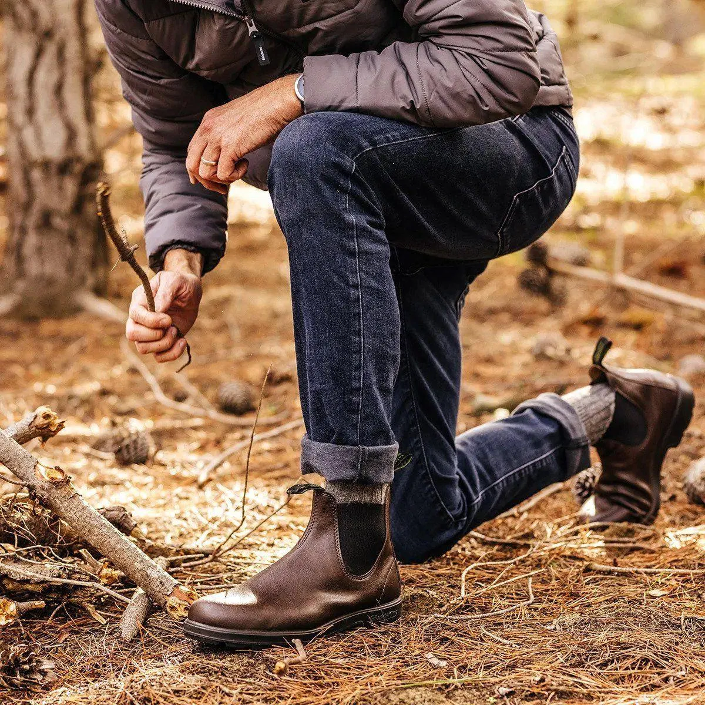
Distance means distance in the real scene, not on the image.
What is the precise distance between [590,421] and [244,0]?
1.69 metres

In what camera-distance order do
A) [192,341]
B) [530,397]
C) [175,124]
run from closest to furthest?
[175,124], [530,397], [192,341]

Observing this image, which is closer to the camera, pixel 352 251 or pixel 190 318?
pixel 352 251

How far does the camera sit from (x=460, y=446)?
4117mm

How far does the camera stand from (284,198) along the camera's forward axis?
290 centimetres

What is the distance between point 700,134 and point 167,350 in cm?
1249

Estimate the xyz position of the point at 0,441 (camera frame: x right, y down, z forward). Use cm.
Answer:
(-66, 17, 296)

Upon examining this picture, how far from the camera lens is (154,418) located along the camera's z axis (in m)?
6.31

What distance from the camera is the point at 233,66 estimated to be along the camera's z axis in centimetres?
337

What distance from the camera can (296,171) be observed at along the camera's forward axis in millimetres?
2846

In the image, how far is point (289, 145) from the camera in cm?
287

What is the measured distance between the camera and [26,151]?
837 centimetres

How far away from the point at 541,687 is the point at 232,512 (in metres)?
1.94

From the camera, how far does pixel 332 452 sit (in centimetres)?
293

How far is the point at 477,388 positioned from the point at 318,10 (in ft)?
11.9

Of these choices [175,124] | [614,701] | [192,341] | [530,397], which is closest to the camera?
[614,701]

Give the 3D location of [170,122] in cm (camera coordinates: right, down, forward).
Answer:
(-44, -55, 378)

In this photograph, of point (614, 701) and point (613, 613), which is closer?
point (614, 701)

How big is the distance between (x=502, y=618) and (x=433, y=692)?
63 cm

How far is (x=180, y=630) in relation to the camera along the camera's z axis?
310cm

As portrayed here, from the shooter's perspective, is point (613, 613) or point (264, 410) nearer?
point (613, 613)

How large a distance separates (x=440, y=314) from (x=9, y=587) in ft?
4.06

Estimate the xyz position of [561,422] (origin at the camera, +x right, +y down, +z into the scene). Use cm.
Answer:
(55, 18, 417)
